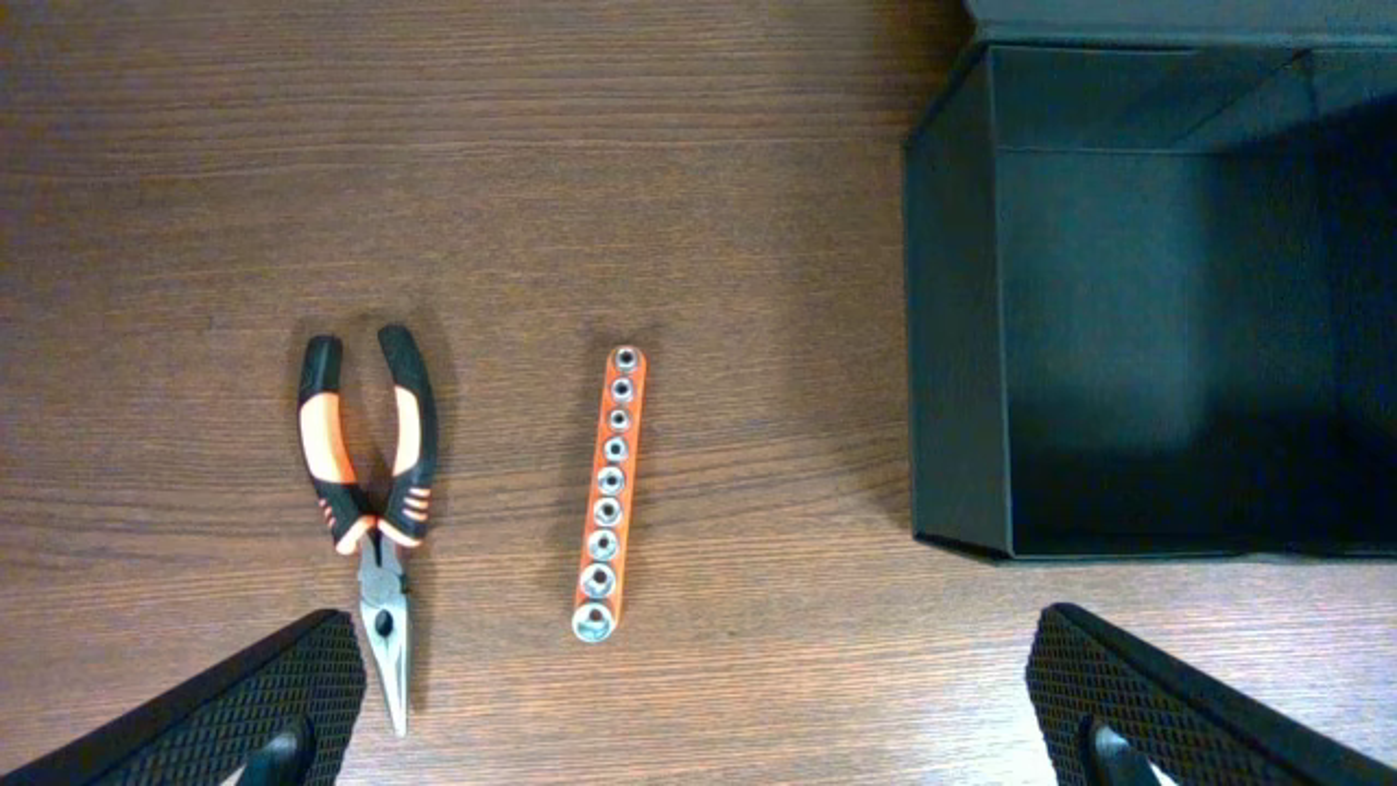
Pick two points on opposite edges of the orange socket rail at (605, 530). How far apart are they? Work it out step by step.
True span ≈ 12.0 cm
Opposite edges: (593, 641), (626, 349)
Span in the image = √((626 - 593)² + (641 - 349)²) = 294 px
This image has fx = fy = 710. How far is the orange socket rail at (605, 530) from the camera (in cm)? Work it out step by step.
Distance = focal length × true span / span in the image = 710 × 12.0 / 294 = 29.0 cm
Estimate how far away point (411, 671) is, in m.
0.295
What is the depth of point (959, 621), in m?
0.305
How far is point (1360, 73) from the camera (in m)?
0.268
